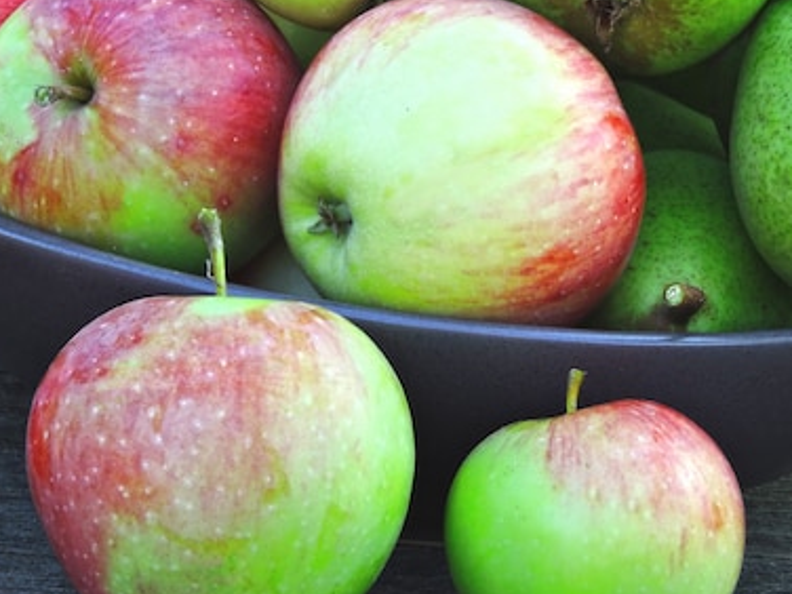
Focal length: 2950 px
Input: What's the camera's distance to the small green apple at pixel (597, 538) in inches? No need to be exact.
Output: 23 inches
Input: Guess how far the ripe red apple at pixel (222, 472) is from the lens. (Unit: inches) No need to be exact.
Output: 22 inches
